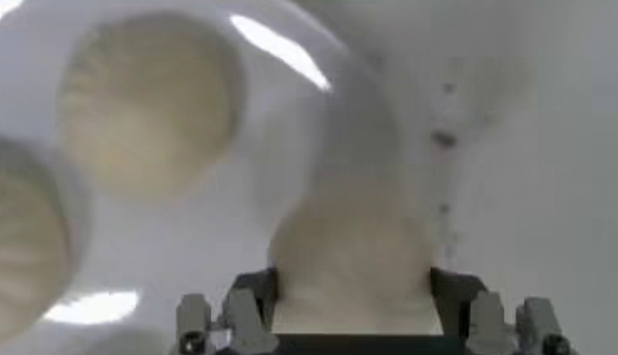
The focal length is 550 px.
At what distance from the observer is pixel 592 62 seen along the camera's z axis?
0.351 metres

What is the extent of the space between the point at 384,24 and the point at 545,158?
13.6 centimetres

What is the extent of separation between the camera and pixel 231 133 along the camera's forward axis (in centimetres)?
30.7

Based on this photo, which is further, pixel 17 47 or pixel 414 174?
pixel 414 174

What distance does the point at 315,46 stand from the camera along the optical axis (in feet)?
1.042

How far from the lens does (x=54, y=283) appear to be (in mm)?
298

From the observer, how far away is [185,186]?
0.306m

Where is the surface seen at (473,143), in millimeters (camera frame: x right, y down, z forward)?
(103, -22, 341)

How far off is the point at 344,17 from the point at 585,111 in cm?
17.2

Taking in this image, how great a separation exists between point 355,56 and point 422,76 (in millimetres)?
44

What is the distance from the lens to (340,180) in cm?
32.0

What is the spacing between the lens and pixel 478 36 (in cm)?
33.7

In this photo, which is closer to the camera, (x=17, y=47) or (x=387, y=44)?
(x=17, y=47)

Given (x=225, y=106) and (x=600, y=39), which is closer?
(x=225, y=106)

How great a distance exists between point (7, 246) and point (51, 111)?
0.243ft

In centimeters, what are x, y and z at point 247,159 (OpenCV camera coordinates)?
(-3.4, -1.0, 30.6)

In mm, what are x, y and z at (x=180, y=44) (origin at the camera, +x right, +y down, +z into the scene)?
(-68, -71, 291)

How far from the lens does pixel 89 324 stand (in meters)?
0.303

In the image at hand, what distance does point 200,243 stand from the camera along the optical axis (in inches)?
12.21

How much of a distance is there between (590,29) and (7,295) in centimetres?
38.1

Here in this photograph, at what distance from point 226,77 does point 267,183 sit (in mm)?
62
